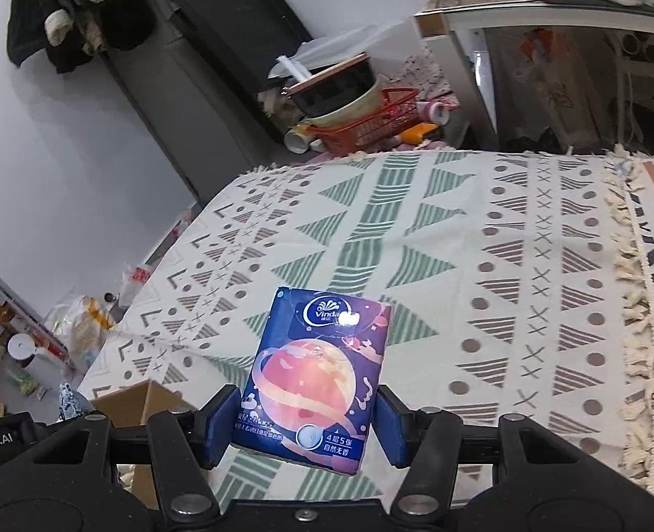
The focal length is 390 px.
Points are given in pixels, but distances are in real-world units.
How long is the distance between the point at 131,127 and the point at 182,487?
1730mm

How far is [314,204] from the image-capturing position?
23.35 inches

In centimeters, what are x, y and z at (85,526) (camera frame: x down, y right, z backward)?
(3.8, -3.6, -4.0)

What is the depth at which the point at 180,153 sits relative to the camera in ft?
5.211

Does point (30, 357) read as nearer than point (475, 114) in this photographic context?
No

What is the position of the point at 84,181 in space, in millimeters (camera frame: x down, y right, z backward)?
(-354, -943, -1288)

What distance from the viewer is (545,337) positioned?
1.001 feet

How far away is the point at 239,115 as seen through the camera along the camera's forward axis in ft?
2.626

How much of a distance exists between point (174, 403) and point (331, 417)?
0.281 meters

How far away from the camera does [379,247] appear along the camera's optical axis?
462mm

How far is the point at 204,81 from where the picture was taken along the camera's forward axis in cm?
74.8

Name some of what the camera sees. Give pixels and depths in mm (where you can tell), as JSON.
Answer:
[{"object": "blue tissue pack", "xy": [316, 372], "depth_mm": 123}, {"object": "box", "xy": [139, 398]}]

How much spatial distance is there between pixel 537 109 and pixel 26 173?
5.272 ft

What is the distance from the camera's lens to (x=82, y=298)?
46.18 inches

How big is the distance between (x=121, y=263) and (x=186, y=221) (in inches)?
13.06

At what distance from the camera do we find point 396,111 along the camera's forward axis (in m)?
0.644

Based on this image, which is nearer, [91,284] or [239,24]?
[239,24]

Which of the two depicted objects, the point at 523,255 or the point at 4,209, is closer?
the point at 523,255
